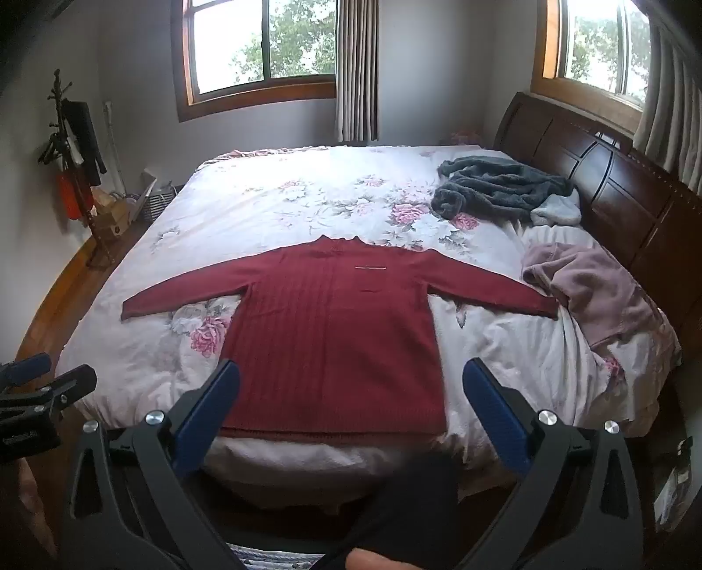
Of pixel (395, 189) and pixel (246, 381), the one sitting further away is pixel (395, 189).
